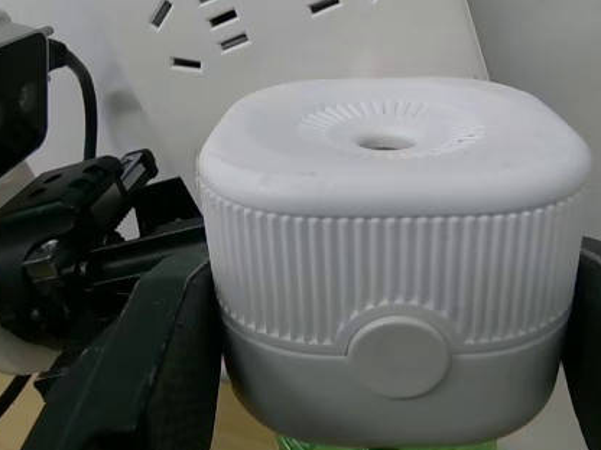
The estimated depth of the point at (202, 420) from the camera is 0.08 metres.
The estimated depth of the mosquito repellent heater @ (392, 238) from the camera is 0.07 metres.
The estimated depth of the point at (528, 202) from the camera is 0.07 metres.
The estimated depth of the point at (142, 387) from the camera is 0.06 metres.
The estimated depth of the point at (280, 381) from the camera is 0.08 metres.
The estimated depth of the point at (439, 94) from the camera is 0.10 metres.
